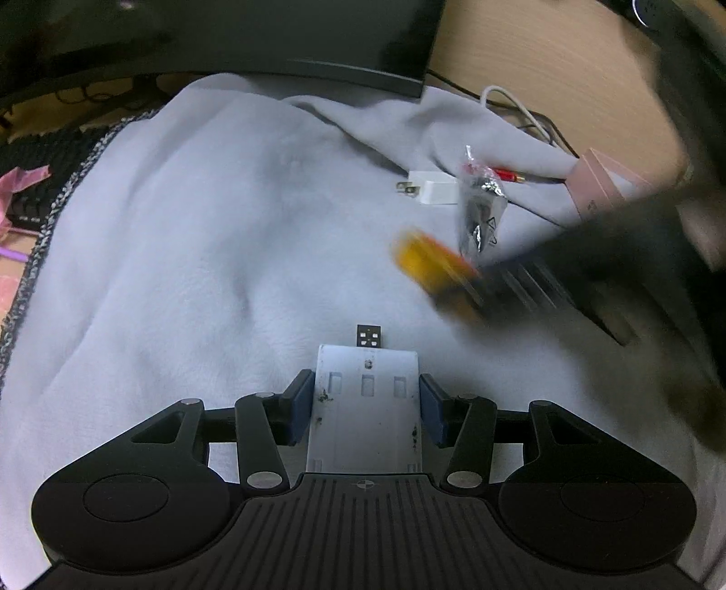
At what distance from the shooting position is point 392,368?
142mm

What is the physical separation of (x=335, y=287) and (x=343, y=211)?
77mm

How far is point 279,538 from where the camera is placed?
0.045 metres

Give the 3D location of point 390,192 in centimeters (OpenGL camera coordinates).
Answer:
(2.2, 9.8, -28.2)

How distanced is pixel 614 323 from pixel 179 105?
1.348 feet

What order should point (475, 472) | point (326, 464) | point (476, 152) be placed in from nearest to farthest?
point (475, 472) < point (326, 464) < point (476, 152)

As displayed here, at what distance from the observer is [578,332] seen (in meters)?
0.229

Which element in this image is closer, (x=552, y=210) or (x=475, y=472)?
(x=475, y=472)

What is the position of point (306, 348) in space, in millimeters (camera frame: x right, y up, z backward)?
(-31, -23, -176)

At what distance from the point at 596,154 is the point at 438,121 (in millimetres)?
229

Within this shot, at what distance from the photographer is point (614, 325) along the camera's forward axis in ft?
0.786

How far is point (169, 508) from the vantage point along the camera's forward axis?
0.154 ft

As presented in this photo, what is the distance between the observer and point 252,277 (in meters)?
0.192

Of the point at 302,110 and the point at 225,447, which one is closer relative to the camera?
the point at 225,447

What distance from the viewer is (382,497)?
0.058 meters

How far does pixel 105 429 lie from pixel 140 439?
9.0 centimetres

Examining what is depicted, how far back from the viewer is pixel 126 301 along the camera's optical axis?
161 millimetres

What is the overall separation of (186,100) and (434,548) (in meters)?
0.307

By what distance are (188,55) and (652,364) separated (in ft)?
1.796

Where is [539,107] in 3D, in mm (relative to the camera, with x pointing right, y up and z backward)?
(242, 274, -364)

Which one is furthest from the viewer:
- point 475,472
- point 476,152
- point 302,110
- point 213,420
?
point 476,152

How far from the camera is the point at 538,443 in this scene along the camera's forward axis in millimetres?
69

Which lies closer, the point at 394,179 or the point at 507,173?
the point at 394,179
